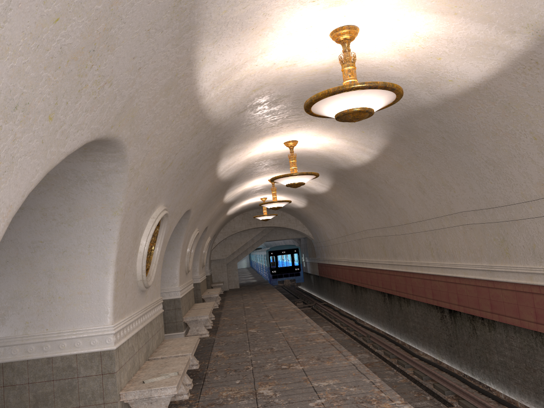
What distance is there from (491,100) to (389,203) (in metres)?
5.87

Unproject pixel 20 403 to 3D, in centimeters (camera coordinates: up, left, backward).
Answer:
(-207, 261, -488)

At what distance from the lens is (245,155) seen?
9.61 metres

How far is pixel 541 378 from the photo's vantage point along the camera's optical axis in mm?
6975

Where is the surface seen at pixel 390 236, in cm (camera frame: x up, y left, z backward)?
(-85, -314, -1251)

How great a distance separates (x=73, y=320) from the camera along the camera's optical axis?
5.02 metres

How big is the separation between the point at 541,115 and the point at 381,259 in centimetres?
892

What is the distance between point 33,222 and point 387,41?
4.18 m

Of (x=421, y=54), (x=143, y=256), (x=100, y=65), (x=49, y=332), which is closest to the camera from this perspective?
(x=100, y=65)

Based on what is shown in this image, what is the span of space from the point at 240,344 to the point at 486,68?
22.8 ft

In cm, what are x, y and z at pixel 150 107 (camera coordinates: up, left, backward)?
(82, 103, -401)

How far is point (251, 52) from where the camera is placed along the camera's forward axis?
15.2ft

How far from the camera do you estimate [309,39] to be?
4.91 m

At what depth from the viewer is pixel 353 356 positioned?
7.65m

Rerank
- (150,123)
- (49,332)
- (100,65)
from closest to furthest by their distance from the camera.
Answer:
(100,65) < (150,123) < (49,332)

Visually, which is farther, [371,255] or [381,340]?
[371,255]

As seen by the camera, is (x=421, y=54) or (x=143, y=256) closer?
(x=421, y=54)

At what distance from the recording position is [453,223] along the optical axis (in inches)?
346

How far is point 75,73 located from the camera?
8.65 feet

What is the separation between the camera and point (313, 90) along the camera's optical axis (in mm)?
6618

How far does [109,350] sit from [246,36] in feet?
11.4

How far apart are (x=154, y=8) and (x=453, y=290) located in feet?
27.1

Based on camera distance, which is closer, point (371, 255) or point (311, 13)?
point (311, 13)
